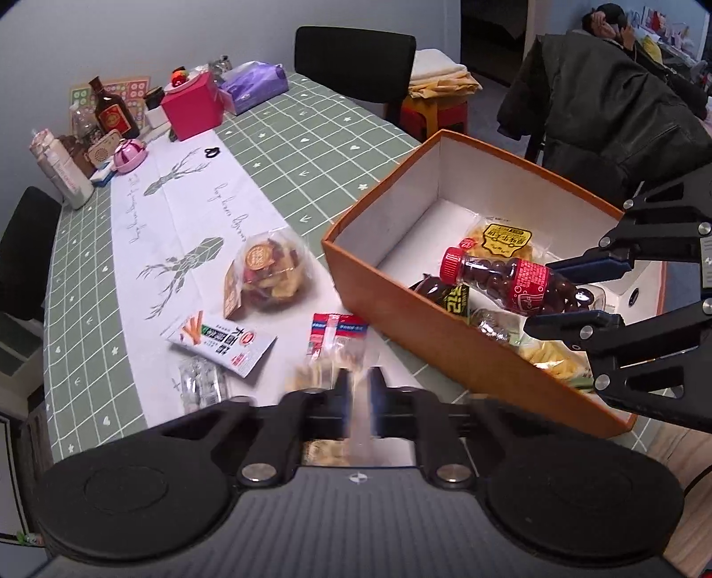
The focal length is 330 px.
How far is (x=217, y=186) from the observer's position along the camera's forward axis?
525mm

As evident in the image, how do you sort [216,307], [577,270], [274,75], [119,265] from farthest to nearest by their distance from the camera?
[274,75] > [119,265] > [216,307] > [577,270]

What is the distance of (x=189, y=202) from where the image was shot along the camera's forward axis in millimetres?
516

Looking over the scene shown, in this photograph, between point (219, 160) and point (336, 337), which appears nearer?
point (336, 337)

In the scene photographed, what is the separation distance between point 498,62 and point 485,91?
2.128 ft

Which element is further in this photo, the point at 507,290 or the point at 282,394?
the point at 282,394

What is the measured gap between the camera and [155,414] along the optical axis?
329 mm

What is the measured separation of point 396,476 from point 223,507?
0.033 metres

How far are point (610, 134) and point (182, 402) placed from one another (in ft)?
2.815

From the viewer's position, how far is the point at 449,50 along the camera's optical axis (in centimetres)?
114.9

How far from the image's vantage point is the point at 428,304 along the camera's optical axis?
0.232 m

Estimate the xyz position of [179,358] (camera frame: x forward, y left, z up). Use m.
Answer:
(0.362, 0.218, -0.075)

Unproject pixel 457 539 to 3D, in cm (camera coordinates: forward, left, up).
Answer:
(4.0, -1.6, -3.8)

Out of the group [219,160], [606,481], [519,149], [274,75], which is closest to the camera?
[606,481]

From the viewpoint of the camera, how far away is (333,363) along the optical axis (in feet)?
1.066

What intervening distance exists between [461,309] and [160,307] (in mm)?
388

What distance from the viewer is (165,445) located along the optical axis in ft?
0.201

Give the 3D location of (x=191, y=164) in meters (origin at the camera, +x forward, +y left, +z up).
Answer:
(0.584, 0.341, 0.275)

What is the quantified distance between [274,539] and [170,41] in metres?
1.098

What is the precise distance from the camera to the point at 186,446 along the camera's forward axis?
0.064 m

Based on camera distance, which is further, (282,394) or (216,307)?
(216,307)

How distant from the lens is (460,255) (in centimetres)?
18.0

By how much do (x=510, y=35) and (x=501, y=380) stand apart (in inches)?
138.81
